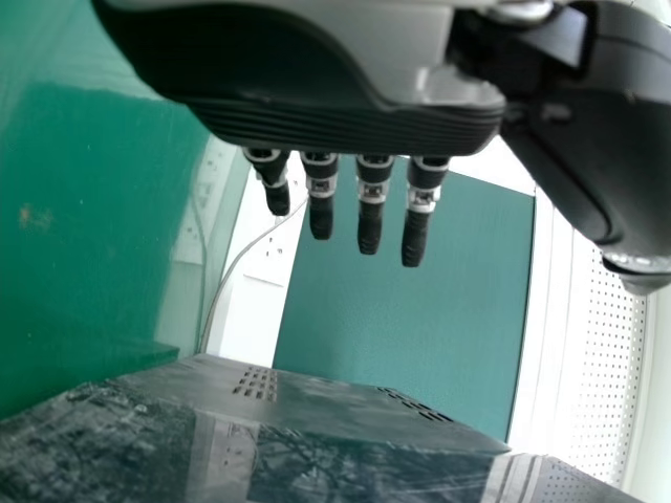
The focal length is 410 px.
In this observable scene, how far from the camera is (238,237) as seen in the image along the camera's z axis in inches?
23.21

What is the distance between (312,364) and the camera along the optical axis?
60.8 cm

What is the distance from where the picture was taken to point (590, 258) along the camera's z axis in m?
0.749

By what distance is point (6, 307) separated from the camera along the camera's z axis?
0.398ft
